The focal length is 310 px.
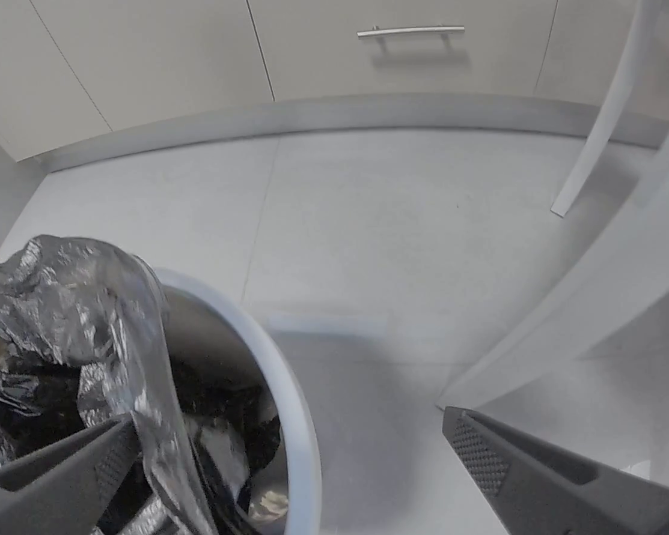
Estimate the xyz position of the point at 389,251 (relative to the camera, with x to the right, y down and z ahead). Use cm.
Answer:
(8.0, -2.3, 45.6)

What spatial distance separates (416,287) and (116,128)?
0.67 metres

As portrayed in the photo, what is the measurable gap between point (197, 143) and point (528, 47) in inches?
26.66

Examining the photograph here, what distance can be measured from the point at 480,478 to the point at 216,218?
526 millimetres

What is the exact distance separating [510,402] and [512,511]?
1.099 ft

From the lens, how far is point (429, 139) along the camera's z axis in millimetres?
579

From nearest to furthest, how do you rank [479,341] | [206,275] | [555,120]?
[479,341] < [206,275] < [555,120]

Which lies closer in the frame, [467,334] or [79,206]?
[467,334]

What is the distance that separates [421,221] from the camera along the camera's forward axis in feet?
1.57

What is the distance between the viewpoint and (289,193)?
1.745ft

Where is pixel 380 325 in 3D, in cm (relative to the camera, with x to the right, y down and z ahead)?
(6.0, 7.4, 40.1)

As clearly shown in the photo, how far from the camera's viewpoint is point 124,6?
0.32 m

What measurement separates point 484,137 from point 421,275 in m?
0.35

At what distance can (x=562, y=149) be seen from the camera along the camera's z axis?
0.55 metres

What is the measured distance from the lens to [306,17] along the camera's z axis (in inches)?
14.70

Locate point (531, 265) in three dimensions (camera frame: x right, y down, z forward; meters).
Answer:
(0.290, -0.001, 0.426)

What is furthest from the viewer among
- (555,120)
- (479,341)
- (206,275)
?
(555,120)

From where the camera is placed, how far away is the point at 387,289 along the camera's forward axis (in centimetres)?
42.6

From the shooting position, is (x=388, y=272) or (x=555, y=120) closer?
(x=388, y=272)

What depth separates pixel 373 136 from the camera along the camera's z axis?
0.59 m

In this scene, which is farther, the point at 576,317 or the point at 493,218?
the point at 493,218

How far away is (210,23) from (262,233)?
34.5 centimetres

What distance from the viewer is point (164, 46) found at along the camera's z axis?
15.45 inches
